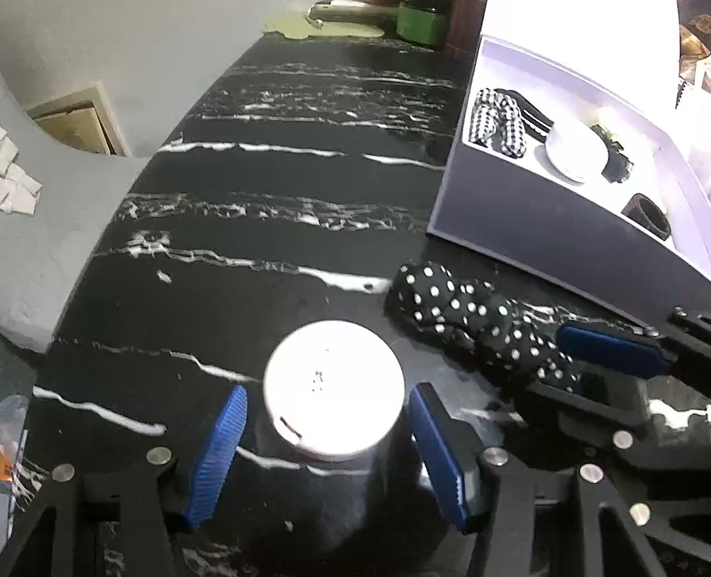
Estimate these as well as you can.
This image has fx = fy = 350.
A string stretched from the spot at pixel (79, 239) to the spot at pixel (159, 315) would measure 562 millimeters.
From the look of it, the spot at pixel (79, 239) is 495 millimeters from the camera.
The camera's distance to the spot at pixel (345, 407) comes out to 106 millimeters.
